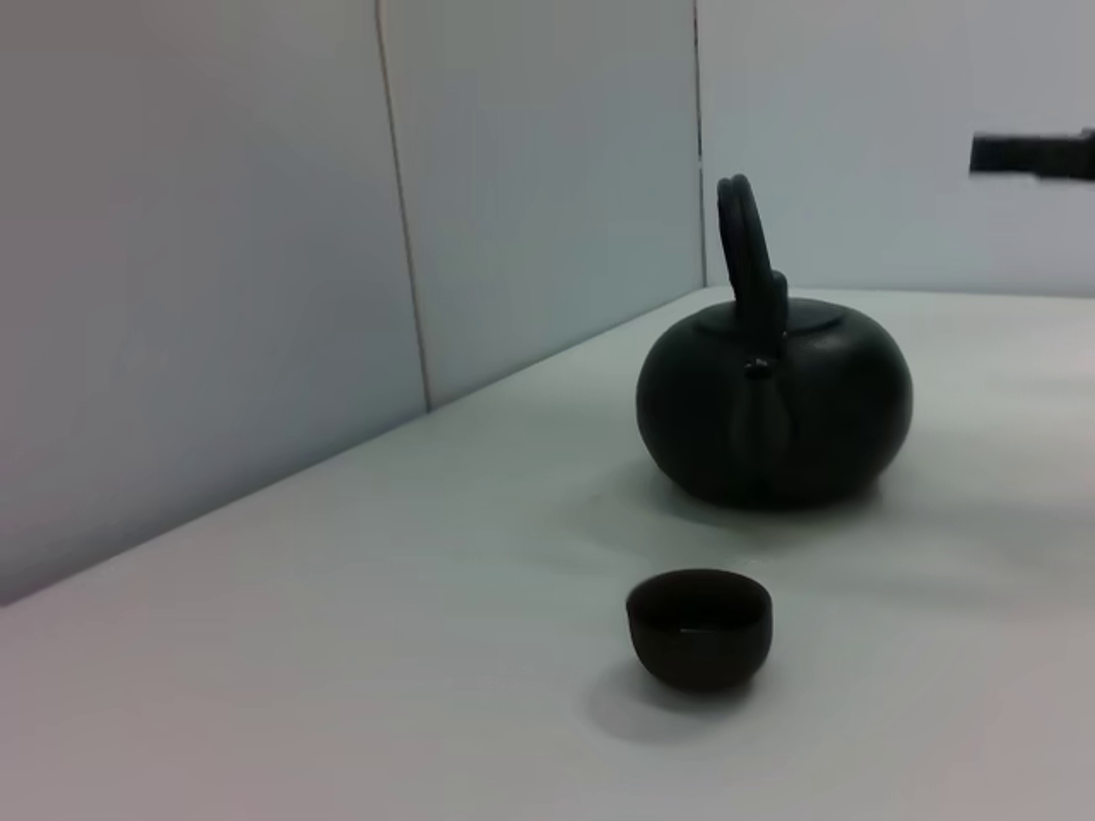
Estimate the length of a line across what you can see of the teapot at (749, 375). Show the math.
Physical size ≈ 11.2 cm
Edge pixels: (656, 461), (828, 303)
Size in the image = √((828 − 656)² + (461 − 303)²) = 234 px
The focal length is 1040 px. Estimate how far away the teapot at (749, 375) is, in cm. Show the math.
Depth = focal length × physical size / size in the image = 1040 × 11.2 / 234 = 49.8 cm
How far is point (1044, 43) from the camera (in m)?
0.793
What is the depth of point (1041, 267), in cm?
84.6
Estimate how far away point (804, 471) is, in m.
0.470
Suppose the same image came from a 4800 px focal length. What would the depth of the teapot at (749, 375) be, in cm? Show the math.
Depth = focal length × physical size / size in the image = 4800 × 11.2 / 234 = 229.7 cm
